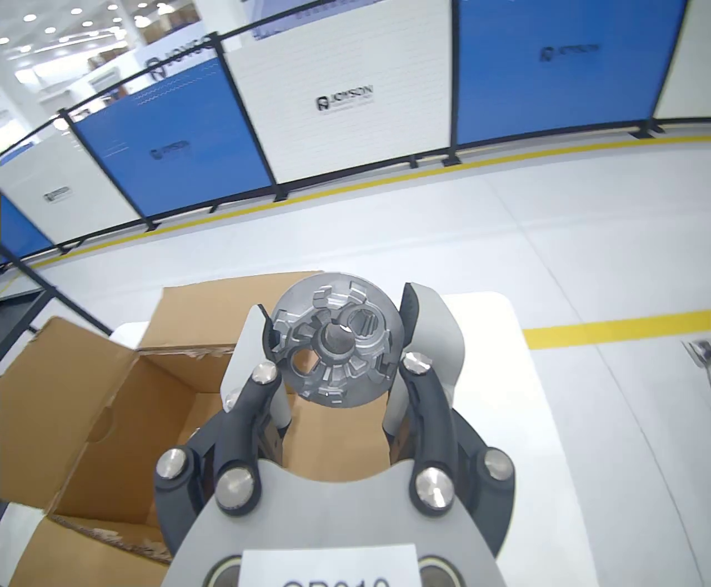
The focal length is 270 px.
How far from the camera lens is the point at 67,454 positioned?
314 mm

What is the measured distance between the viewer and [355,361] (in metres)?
0.112

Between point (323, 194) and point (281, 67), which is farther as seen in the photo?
point (323, 194)

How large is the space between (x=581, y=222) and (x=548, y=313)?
72.8 cm

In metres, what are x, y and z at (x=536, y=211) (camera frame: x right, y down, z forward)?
(1.159, -0.506, 1.550)

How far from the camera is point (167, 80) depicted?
1.809 metres

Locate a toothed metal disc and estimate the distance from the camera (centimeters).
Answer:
(332, 361), 11.1 centimeters

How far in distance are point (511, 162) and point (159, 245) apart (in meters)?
3.025

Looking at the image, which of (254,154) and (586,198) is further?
(254,154)

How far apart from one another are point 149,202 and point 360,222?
216.9 cm

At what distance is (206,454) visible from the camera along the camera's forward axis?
0.075 m

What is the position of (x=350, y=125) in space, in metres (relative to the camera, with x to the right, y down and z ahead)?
(0.046, -1.325, 2.046)

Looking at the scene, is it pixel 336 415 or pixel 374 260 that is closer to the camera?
pixel 336 415

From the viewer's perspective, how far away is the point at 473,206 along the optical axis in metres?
1.721

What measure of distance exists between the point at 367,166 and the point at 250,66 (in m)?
1.109

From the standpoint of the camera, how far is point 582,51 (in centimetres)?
155.7

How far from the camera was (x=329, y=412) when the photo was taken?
43.4 cm

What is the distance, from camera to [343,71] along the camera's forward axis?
178.0cm
